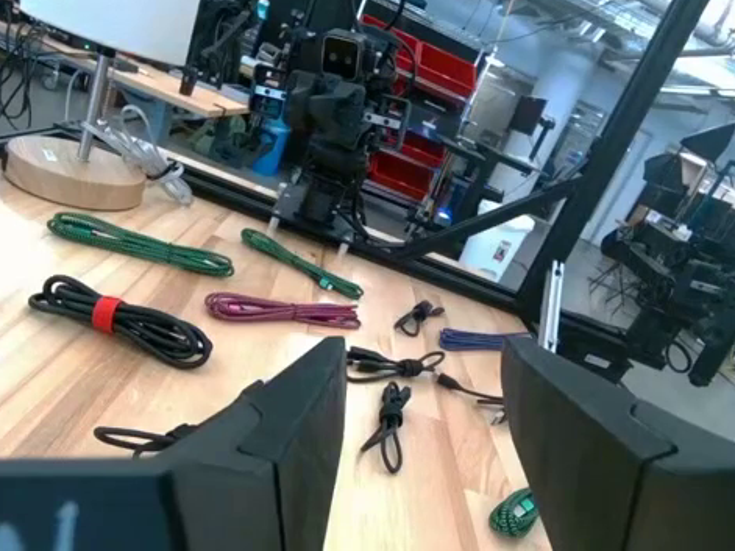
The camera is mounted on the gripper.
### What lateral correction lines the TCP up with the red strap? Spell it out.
two hundred twelve millimetres left

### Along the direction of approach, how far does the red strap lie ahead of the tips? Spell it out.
two hundred thirty-eight millimetres

